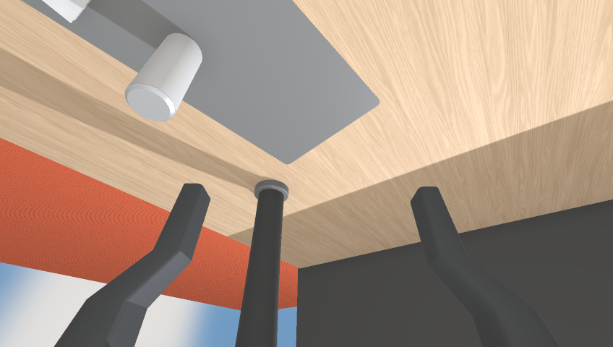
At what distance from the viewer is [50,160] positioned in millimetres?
1507

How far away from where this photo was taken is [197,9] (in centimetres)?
32.9

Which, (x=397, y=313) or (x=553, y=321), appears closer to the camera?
(x=553, y=321)

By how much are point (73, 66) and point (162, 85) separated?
243 mm

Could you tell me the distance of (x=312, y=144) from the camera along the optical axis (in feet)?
1.728

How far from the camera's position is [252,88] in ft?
1.385

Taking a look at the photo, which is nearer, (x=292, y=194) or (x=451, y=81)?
(x=451, y=81)

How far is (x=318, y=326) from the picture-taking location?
0.995m

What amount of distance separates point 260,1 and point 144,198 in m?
0.622

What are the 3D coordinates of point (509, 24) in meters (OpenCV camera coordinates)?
(0.280, -0.206, 0.342)

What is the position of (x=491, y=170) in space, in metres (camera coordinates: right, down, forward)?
(0.442, -0.008, 0.594)

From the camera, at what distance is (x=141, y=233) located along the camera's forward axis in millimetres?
2318

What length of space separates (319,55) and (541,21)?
30.6cm

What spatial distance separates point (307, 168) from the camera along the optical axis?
593 millimetres

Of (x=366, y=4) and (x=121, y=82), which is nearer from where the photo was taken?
(x=366, y=4)

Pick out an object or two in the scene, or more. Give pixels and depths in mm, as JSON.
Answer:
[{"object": "can", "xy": [165, 78], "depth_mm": 290}]

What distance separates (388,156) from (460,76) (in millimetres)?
206

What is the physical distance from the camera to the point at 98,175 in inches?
24.26
